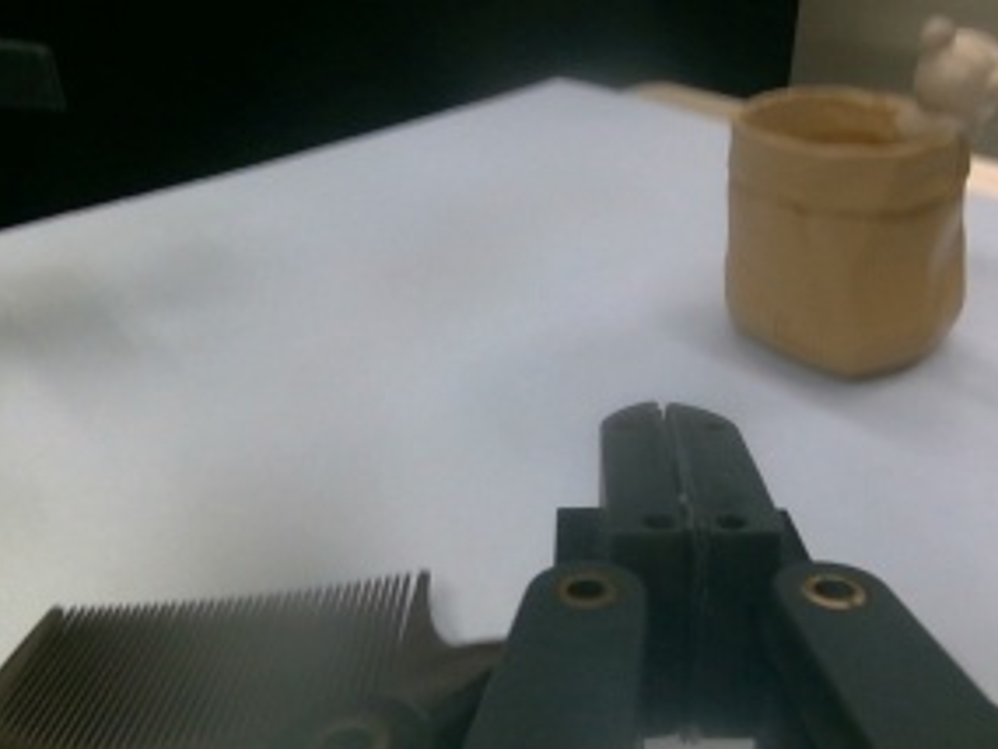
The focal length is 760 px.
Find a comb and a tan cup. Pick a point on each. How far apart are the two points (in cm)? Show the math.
Comb: at (145, 691), depth ≈ 18.0 cm
Tan cup: at (845, 267), depth ≈ 23.7 cm
Gap across the image ≈ 21.7 cm
Depth gap = 23.7 - 18.0 = 5.7 cm
Total distance = sqrt(gap across the image^2 + depth gap^2) = sqrt(21.7^2 + 5.7^2) = 22.4 cm
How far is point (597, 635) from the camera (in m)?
0.065
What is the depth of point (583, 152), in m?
0.472
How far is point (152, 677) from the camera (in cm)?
18.4
